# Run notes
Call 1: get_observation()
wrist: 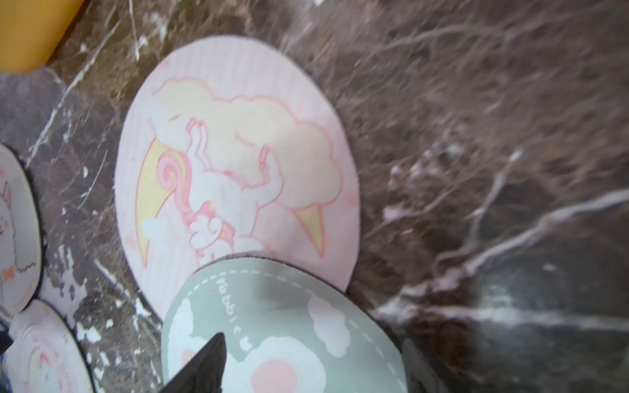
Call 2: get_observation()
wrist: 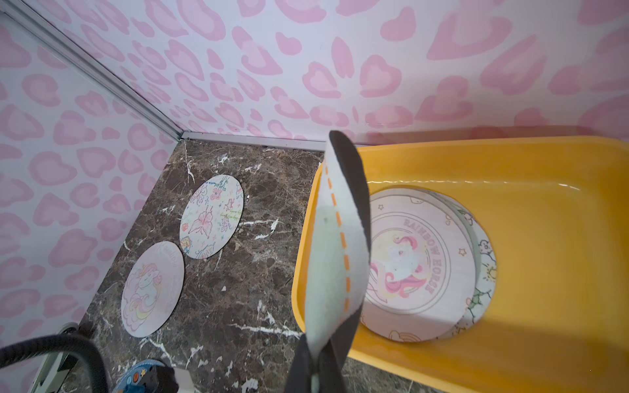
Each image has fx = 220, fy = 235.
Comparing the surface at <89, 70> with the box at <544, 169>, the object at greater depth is the surface at <89, 70>.
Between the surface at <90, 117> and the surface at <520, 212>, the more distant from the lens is the surface at <90, 117>.
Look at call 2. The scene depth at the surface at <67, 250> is 53.8 cm.
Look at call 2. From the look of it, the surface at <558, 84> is 23.3 cm from the camera.
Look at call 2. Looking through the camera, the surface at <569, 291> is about 24.1 cm away.
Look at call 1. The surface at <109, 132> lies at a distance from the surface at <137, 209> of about 6.0 cm.
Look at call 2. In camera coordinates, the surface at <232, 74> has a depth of 39.4 cm.
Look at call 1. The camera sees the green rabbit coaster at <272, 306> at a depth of 11.8 cm.
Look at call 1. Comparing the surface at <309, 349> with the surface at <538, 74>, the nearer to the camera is the surface at <538, 74>.
